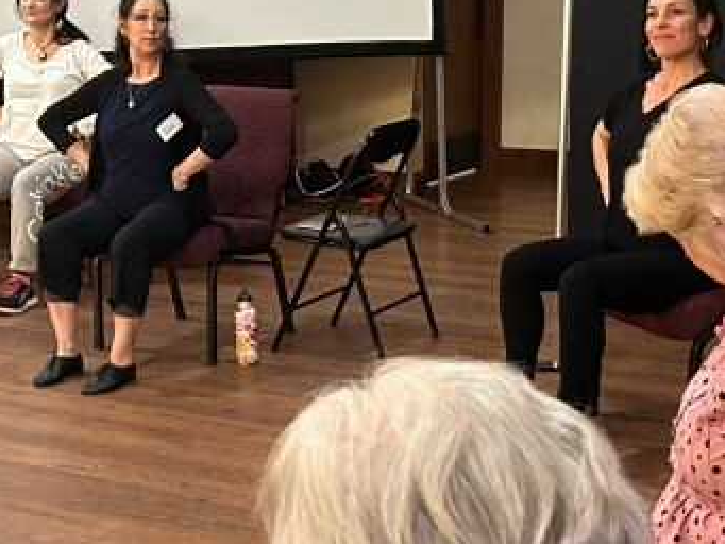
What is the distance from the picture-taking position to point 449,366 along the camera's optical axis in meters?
1.24

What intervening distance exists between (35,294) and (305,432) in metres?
5.14

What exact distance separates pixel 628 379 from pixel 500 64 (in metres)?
4.99

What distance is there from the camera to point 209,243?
17.3 ft

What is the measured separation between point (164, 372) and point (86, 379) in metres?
0.25

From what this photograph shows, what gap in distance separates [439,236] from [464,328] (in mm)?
1818

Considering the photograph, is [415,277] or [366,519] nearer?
[366,519]

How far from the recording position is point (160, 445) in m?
4.38

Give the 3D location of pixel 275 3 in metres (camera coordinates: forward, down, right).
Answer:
(7.55, -1.24, -0.40)

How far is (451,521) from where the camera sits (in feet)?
3.64

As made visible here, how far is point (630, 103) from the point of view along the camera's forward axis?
15.6 feet

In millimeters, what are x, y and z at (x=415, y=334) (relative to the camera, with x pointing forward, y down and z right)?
(5685, 221, 186)

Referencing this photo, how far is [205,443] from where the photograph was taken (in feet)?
14.4

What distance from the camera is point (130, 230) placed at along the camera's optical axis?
16.8 ft

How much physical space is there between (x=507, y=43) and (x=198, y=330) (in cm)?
461

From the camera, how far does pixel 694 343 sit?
4.59 metres

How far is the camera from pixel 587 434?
1.22 meters

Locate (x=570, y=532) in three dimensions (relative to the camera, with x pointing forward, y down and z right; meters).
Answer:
(1.14, 0.18, 0.15)

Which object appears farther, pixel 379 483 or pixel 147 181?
pixel 147 181

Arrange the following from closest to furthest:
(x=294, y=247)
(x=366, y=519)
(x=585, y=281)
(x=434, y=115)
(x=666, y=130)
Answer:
(x=366, y=519) < (x=666, y=130) < (x=585, y=281) < (x=294, y=247) < (x=434, y=115)

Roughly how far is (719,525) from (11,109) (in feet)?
15.8

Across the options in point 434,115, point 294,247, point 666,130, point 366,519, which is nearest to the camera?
point 366,519

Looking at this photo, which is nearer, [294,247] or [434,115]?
[294,247]
